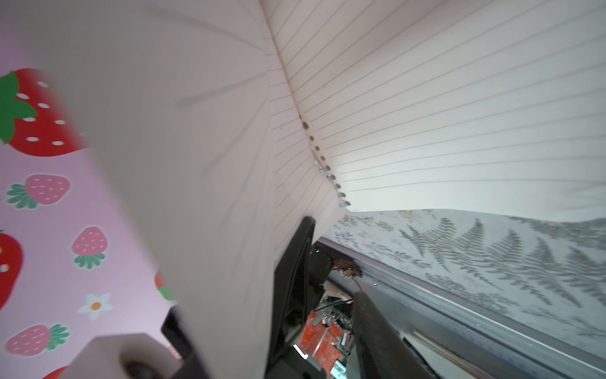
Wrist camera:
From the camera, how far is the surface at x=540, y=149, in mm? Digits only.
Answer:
106
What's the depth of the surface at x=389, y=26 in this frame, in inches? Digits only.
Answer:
4.4
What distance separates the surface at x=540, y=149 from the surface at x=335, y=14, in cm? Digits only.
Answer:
12.7
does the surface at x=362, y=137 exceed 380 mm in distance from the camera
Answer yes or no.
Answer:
no
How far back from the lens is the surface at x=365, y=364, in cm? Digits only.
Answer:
8.2
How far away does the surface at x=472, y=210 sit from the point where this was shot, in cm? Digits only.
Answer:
15.9
